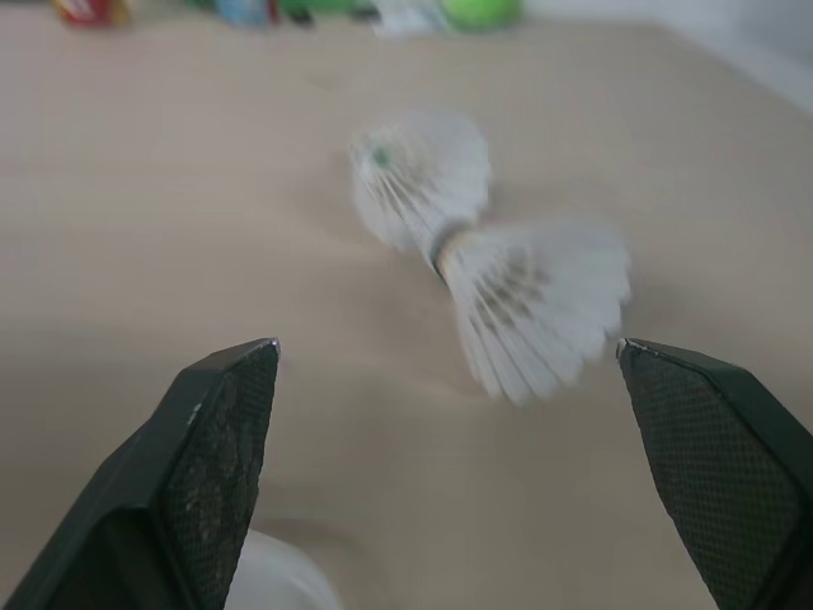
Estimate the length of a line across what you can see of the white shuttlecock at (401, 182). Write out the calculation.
Physical size ≈ 6.4 cm
Edge pixels: (355, 203), (486, 144)
Apparent size = √((486 - 355)² + (203 - 144)²) = 144 px
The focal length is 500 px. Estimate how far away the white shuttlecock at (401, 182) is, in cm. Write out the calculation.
Distance = focal length × physical size / apparent size = 500 × 6.4 / 144 = 22.2 cm
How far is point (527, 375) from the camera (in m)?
0.147
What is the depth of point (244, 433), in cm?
8.1
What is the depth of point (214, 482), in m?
0.068
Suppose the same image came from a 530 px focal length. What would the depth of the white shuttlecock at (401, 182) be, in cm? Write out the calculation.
Distance = focal length × physical size / apparent size = 530 × 6.4 / 144 = 23.6 cm
